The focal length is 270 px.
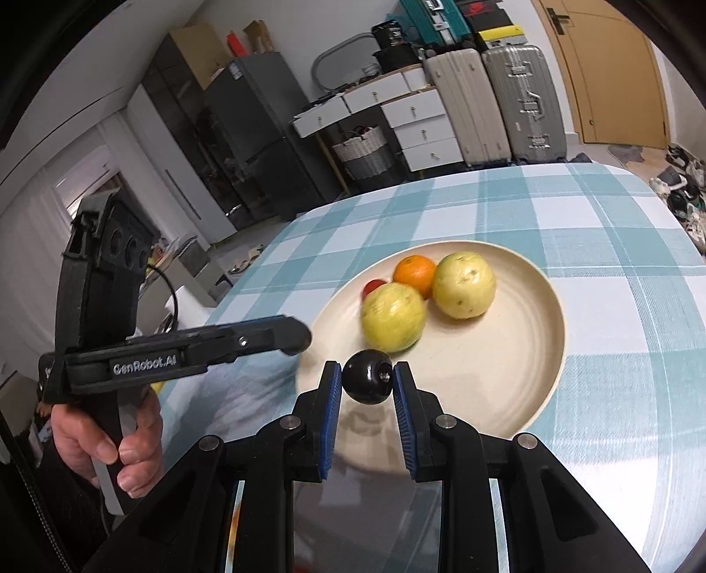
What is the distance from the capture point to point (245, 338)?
14.2 cm

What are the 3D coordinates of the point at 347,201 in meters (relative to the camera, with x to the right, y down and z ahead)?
(-0.037, -0.208, 0.516)

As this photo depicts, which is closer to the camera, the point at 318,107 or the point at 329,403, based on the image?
the point at 329,403

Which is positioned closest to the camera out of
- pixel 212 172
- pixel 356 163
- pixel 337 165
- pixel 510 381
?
pixel 510 381

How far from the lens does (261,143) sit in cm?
166.6

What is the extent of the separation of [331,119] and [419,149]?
58.2 cm

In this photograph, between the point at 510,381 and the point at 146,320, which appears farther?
the point at 146,320

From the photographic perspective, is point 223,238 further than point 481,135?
Yes

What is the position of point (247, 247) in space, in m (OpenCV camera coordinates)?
(-1.061, -0.523, 2.232)

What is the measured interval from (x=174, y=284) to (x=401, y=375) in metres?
1.293

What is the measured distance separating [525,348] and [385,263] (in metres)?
0.151

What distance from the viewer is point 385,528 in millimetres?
119

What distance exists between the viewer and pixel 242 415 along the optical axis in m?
0.232

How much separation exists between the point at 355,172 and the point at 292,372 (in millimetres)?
1716

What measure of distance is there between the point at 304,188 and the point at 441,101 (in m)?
1.176

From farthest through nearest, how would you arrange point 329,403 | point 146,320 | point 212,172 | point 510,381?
point 212,172, point 146,320, point 510,381, point 329,403

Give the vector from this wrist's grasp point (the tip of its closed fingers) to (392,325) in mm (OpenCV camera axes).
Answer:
(16, -23, 48)

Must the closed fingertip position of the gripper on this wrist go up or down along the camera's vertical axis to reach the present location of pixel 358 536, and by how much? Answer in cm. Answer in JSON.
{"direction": "down", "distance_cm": 10.4}

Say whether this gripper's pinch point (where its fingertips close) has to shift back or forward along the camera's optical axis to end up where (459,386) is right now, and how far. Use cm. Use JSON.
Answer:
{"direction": "forward", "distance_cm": 3.5}

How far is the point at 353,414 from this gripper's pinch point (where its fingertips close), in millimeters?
68

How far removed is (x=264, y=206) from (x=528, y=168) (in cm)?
246.3

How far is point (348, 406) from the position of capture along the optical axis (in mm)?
189

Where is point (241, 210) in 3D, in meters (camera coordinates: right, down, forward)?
(-1.277, -0.982, 2.461)

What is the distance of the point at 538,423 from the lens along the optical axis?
0.410 feet

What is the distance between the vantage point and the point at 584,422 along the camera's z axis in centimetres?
10.8

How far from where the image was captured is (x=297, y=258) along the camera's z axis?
426 millimetres

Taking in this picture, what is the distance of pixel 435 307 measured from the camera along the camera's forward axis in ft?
0.718
